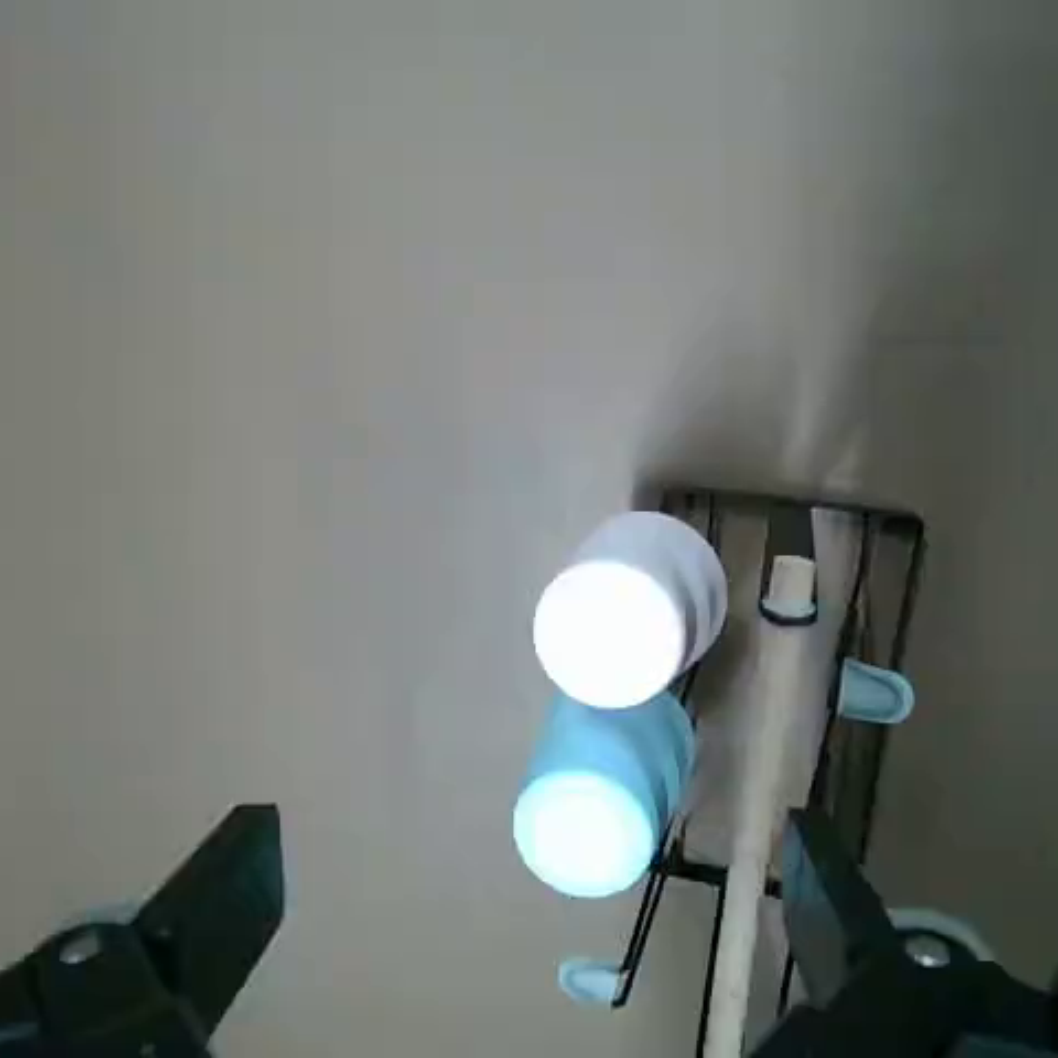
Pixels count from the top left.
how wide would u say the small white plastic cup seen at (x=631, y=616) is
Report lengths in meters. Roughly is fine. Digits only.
0.06
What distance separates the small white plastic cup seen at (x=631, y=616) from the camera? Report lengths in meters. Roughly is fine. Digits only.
0.31
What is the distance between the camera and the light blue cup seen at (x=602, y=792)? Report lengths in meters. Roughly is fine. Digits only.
0.33
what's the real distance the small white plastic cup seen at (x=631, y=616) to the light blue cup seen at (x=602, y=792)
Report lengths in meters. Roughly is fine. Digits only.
0.07
